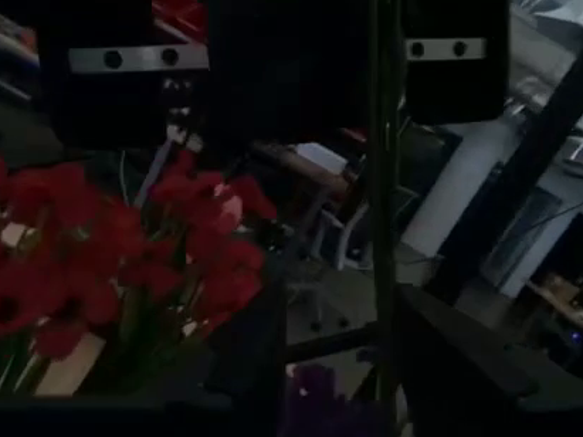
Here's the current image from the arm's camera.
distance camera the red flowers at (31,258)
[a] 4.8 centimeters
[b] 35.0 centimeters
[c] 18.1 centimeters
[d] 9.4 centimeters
c
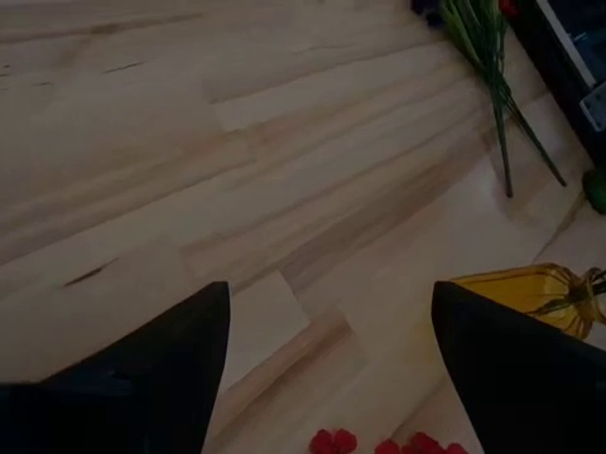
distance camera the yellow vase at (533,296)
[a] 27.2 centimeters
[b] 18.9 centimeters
a
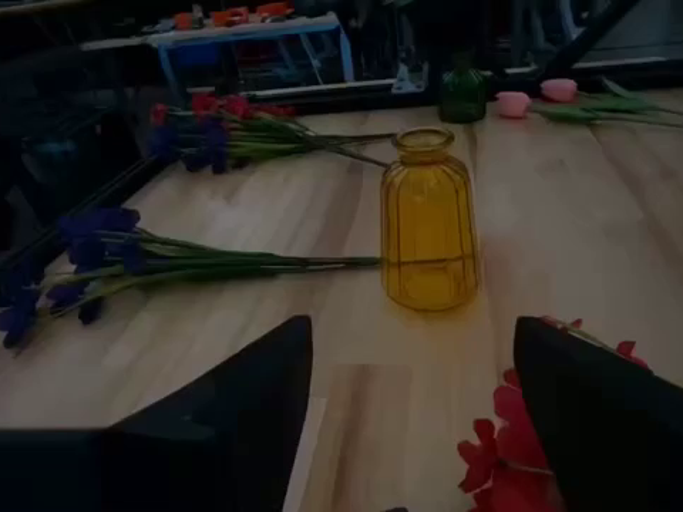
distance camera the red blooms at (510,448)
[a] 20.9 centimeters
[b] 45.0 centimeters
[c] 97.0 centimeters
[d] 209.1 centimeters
a
